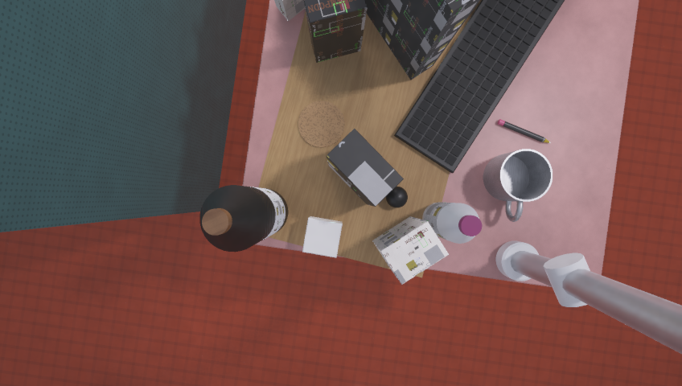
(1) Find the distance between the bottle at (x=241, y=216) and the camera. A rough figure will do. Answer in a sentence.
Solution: It's about 499 millimeters away.
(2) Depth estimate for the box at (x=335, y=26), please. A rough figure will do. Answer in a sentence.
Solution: I'd say 637 millimeters.
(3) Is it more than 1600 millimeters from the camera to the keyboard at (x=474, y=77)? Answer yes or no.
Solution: No.
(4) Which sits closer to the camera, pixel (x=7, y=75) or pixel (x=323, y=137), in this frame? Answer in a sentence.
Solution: I'd say pixel (x=7, y=75).
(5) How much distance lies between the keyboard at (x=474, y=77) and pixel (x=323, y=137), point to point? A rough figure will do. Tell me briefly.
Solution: approx 301 millimeters
